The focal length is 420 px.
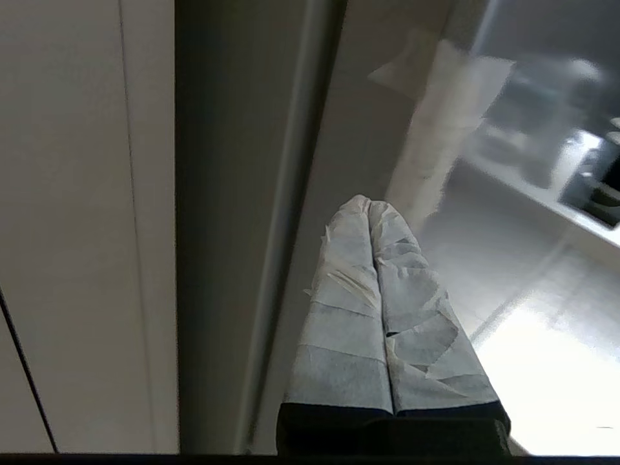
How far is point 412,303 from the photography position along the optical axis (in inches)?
3.62

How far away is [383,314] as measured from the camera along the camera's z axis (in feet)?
0.302

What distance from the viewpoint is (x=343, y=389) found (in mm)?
75

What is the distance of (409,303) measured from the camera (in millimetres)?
92

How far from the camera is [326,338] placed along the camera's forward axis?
0.084 m

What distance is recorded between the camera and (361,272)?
10.0 centimetres

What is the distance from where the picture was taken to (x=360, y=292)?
0.095 metres
